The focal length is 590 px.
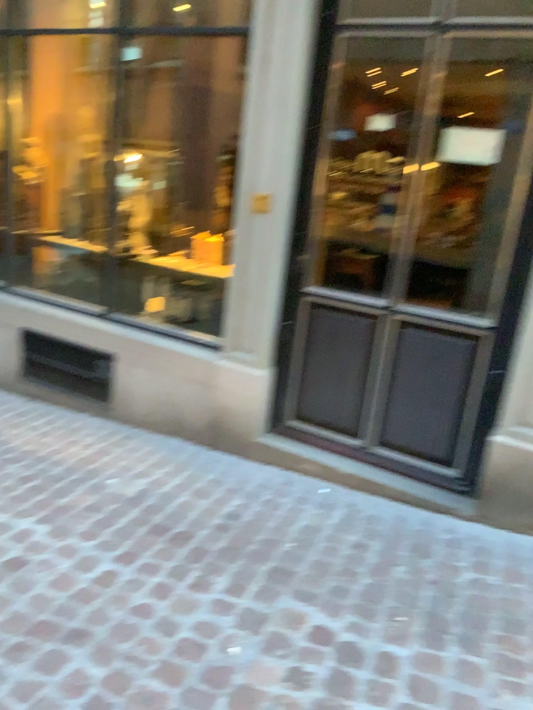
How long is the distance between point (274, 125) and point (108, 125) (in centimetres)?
229

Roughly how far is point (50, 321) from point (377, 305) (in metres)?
1.96

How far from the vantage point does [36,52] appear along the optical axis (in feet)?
13.7

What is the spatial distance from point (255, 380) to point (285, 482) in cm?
50

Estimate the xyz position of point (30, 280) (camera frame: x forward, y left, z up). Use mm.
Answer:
(3830, 1520, 434)

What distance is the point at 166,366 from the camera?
3.10 metres

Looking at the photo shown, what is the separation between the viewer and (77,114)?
4375 millimetres

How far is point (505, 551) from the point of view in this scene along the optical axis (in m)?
2.21

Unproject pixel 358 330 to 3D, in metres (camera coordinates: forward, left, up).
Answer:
(2.68, -0.42, 0.08)

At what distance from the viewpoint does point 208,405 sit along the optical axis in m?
3.01

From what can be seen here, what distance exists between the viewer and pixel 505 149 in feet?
7.56

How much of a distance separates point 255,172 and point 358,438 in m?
1.31

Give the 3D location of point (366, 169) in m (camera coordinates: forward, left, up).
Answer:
(2.54, -0.43, 0.76)

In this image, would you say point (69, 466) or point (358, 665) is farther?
point (69, 466)

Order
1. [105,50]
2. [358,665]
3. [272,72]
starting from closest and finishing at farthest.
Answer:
[358,665]
[272,72]
[105,50]

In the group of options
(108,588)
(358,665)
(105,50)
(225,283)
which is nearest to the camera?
(358,665)

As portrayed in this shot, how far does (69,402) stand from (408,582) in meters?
2.21

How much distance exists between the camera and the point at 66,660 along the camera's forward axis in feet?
5.32

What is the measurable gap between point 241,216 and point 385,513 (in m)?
1.46

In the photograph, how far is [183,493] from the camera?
256 cm

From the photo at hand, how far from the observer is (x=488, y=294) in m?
2.38

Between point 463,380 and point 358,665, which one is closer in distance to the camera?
point 358,665

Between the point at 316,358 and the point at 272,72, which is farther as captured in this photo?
the point at 316,358
